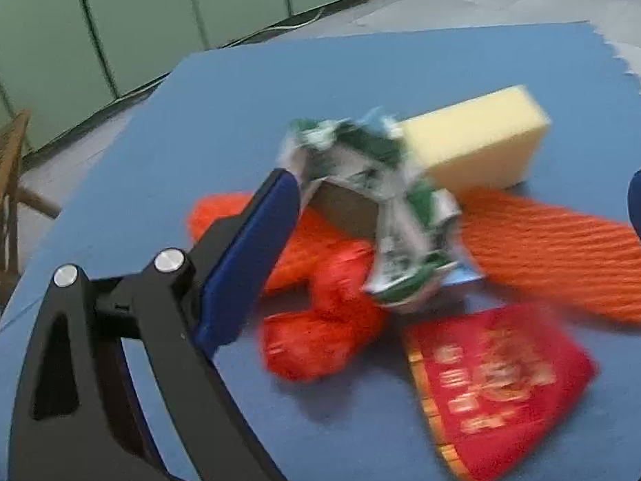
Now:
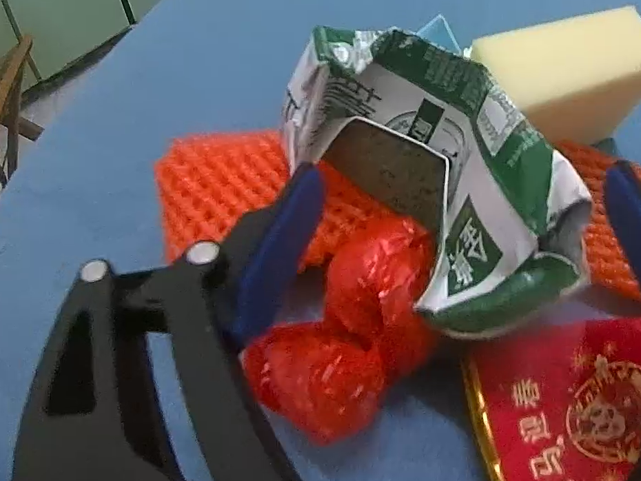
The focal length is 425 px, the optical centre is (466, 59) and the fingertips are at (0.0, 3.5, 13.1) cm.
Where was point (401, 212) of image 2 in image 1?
[360, 237]
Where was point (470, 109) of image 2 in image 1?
[395, 168]
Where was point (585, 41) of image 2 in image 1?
[479, 115]
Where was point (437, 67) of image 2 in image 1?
[374, 142]
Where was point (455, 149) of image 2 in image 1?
[387, 194]
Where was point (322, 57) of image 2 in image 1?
[301, 141]
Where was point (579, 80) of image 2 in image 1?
[473, 144]
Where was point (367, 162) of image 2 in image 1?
[336, 207]
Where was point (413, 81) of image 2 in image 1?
[360, 153]
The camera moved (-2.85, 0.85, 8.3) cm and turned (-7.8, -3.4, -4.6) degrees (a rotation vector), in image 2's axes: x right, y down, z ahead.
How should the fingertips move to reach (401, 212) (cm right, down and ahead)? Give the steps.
Match in image 1: (360, 237)
Lens distortion: too large to triangulate
Depth ≈ 14.5 cm
Right of the camera ≈ -2.3 cm
Down from the camera ≈ 5.5 cm
From the fingertips = (right, down, depth) - fingertips = (-2.3, 5.5, 14.5) - (0.0, 3.5, 13.1) = (-2.3, 2.0, 1.4) cm
Between the fingers? no
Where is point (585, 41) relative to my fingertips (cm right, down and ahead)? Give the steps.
Match in image 1: (479, 115)
Lens distortion: small
Without the rotation = (479, 115) rotated by (7.8, 3.4, 4.6) degrees = (502, 59)
Disparity in x = 502 - 585 = -83 px
Pixels from centre = 502 - 466 = 36 px
Depth = (focal length · move right - pixels from centre · move ahead) / disparity = (425 · (-2.85) - 36 · 8.3) / (-83) = (-1211.25 - 298.8) / (-83) = -1510.05 / (-83) = 18.2 cm
Right of the camera ≈ 5.3 cm
Down from the camera ≈ -0.8 cm
From the fingertips = (right, down, depth) - fingertips = (5.3, -0.8, 18.2) - (0.0, 3.5, 13.1) = (5.3, -4.3, 5.1) cm
Between the fingers? no
